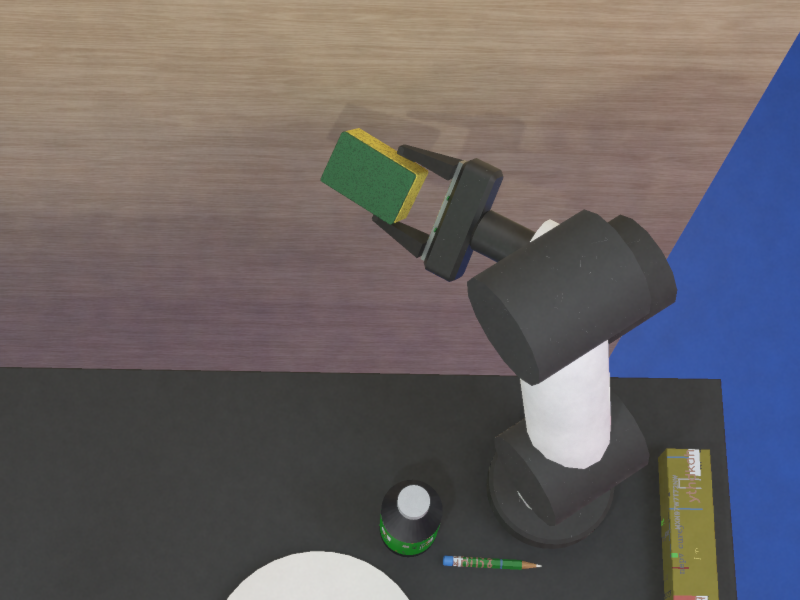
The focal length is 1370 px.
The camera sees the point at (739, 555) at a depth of 7.4 feet.
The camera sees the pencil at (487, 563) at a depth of 4.5 feet.
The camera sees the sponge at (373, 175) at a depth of 4.3 feet.
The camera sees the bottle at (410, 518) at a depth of 4.2 feet.
